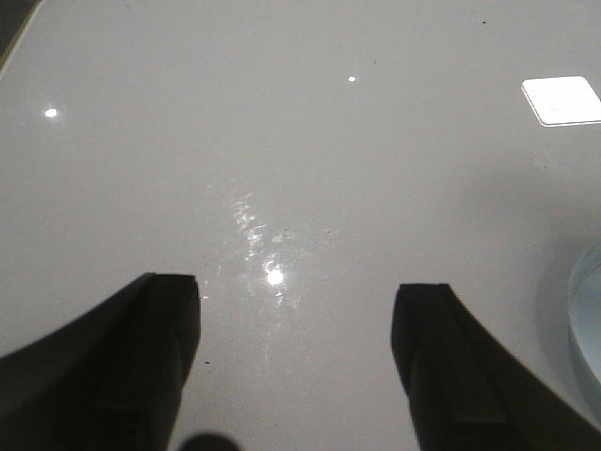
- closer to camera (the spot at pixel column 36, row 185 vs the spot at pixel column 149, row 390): The spot at pixel column 149, row 390
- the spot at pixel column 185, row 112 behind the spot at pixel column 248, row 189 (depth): 7.8 cm
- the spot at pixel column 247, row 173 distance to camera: 46.0 cm
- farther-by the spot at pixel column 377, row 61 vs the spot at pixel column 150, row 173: 9.6 cm
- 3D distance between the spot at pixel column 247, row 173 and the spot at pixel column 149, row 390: 39.1 cm
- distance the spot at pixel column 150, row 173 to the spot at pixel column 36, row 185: 11.4 cm
